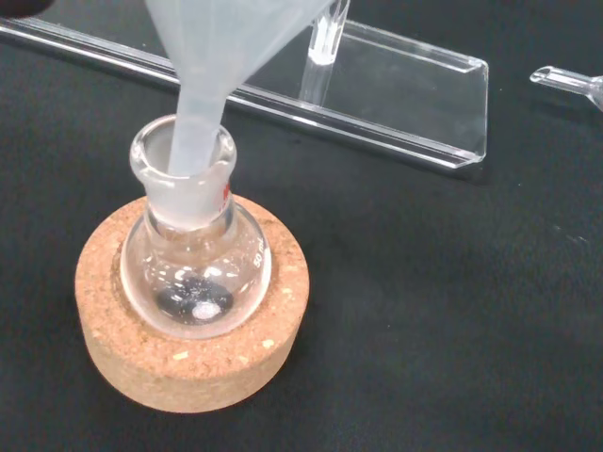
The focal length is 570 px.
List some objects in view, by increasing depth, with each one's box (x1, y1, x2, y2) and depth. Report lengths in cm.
- clear glass tube: [121, 116, 271, 339]; 17.5 cm
- clear acrylic stand: [0, 0, 488, 169]; 32.0 cm
- clear glass tube: [530, 66, 603, 111]; 35.5 cm

